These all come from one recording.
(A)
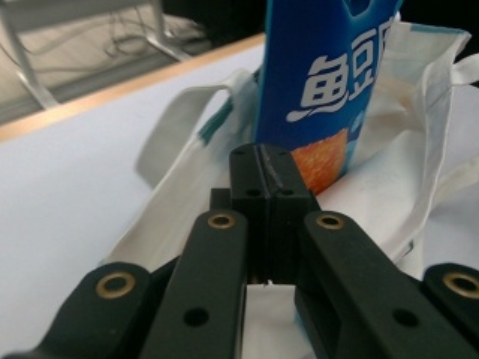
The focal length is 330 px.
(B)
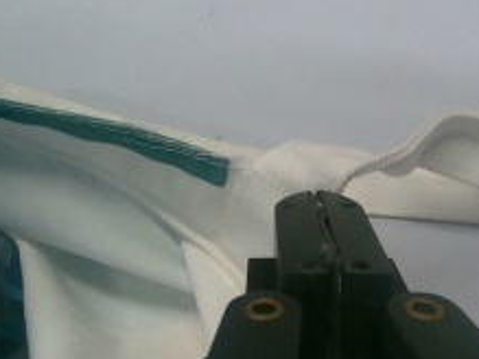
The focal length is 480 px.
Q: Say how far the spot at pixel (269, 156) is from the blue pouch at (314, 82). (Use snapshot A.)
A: About 8.3 cm, straight-line.
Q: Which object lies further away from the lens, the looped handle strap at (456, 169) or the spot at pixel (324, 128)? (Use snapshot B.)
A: The spot at pixel (324, 128) sits farther back.
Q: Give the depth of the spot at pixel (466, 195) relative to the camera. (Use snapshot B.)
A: Approximately 16.2 cm.
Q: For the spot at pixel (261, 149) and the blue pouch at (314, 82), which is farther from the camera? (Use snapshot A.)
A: The more distant is the blue pouch at (314, 82).
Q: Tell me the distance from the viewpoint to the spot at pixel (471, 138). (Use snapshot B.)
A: About 15.9 cm from the camera.
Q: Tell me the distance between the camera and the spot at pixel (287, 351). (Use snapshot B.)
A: It's roughly 6.1 cm from the lens.
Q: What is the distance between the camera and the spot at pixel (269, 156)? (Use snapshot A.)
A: Around 11.1 cm.
